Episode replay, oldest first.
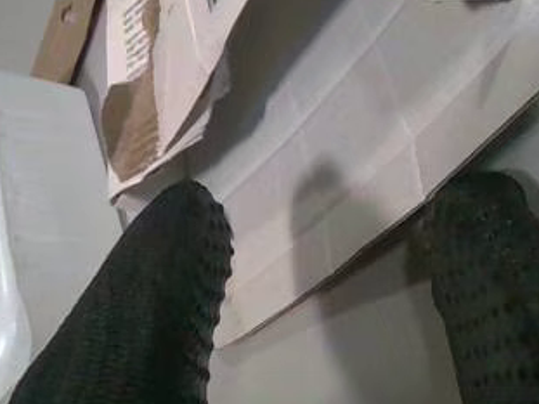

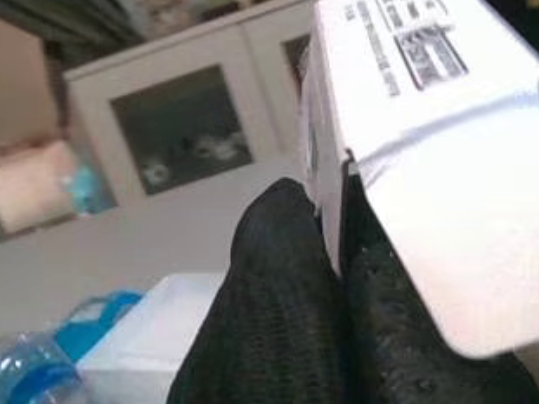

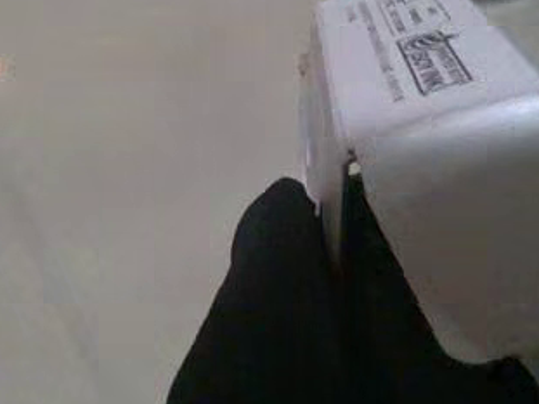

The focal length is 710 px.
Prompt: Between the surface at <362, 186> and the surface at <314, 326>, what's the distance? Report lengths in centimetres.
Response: 2.0 cm

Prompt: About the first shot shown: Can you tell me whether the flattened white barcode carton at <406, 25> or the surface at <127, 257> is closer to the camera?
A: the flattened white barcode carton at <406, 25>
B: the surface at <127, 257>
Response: B

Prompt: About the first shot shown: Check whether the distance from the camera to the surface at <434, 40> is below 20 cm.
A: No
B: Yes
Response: B

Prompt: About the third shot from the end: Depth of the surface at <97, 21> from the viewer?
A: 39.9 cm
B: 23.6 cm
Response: B

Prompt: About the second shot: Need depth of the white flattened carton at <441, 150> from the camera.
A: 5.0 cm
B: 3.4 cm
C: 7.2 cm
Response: C

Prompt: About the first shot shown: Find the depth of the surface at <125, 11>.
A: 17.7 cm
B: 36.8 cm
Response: A

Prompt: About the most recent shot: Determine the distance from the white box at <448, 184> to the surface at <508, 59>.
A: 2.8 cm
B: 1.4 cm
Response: A

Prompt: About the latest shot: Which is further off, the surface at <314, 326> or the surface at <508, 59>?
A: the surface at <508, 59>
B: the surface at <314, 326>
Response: A

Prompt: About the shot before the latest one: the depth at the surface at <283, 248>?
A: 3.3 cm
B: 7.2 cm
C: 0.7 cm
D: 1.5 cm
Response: B

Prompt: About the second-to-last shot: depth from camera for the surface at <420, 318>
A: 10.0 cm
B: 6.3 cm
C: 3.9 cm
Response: B

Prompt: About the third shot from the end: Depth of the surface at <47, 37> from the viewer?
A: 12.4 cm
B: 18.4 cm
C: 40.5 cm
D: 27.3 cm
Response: D

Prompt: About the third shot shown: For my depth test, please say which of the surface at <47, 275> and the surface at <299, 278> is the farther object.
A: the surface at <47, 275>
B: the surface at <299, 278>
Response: A

